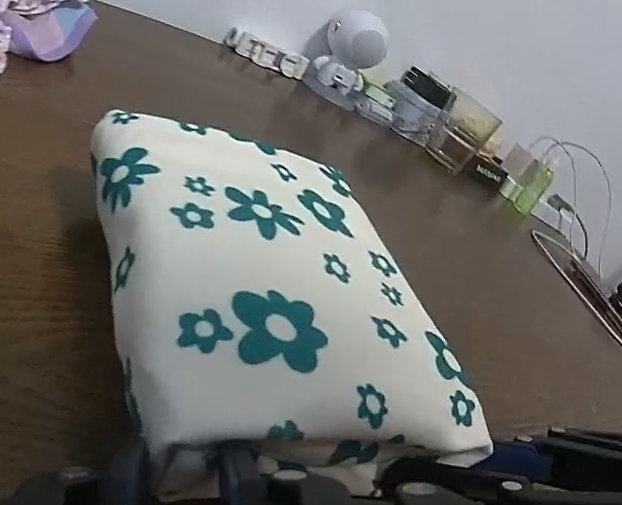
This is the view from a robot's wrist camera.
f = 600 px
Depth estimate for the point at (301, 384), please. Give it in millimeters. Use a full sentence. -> Along the camera's viewing axis, the point at (301, 384) is 157 millimetres out.
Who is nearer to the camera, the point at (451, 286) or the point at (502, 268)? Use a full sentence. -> Between the point at (451, 286) and the point at (502, 268), the lens is nearest to the point at (451, 286).
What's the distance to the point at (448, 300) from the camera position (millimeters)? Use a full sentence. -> The point at (448, 300) appears at a camera distance of 432 millimetres.
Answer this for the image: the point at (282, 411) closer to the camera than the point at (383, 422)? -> yes
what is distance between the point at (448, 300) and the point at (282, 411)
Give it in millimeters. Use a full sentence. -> Measured point to point, the point at (448, 300) and the point at (282, 411) are 304 millimetres apart.
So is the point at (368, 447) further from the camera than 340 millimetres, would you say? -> no
